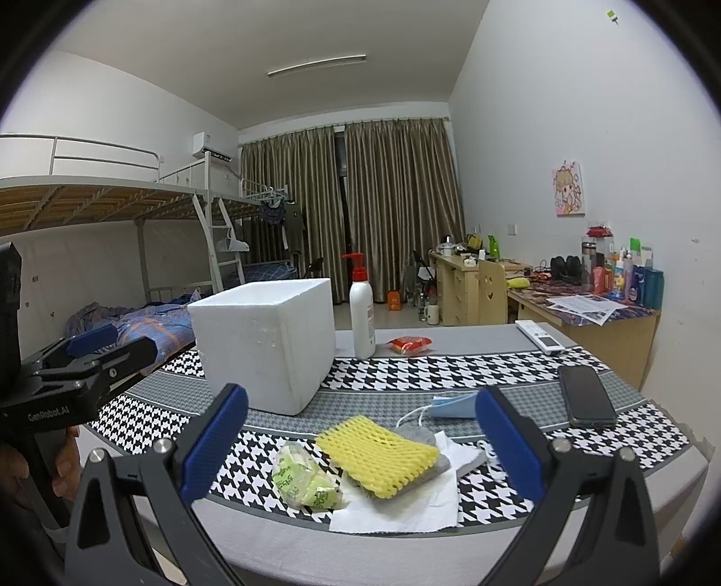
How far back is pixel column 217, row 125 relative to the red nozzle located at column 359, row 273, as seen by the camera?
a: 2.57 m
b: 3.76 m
a
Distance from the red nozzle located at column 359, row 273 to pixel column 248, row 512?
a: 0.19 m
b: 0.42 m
b
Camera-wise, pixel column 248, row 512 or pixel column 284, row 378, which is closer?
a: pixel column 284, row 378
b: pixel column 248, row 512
b
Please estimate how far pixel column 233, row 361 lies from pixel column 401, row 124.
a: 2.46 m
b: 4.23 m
b
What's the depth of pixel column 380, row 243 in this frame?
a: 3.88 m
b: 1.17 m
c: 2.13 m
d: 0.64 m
a
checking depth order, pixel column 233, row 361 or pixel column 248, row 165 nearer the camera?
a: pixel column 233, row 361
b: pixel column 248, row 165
a
